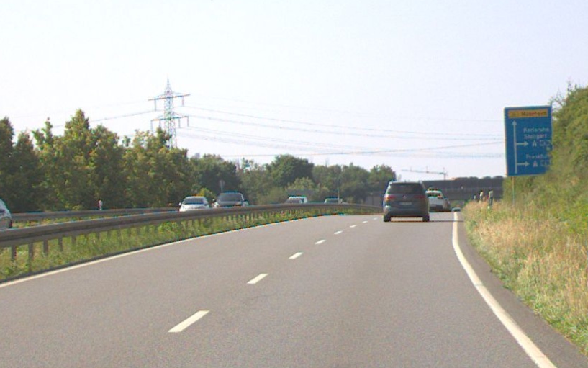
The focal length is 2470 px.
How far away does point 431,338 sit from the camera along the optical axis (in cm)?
2442

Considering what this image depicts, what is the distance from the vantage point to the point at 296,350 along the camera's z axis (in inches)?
892

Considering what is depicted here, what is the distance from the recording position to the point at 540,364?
69.4 feet

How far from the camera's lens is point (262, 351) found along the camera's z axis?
2257cm

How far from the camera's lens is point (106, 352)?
2227 centimetres
